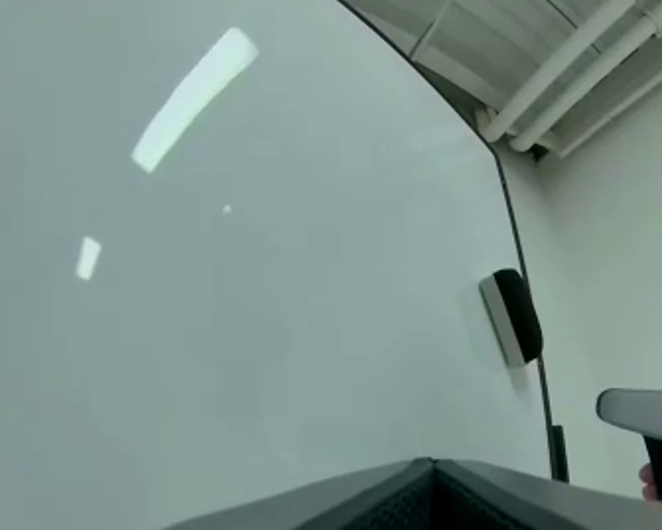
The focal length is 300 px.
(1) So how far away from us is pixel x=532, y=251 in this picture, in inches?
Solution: It's 43.2 in away.
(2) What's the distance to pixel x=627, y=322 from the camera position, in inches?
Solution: It's 31.4 in away.
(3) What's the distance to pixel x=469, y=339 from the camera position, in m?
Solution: Somewhere near 0.268 m.
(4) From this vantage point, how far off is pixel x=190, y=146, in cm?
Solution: Roughly 19.5 cm.
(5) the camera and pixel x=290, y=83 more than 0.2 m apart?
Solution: yes
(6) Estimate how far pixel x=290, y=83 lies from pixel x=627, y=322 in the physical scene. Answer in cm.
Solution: About 137.7 cm apart.
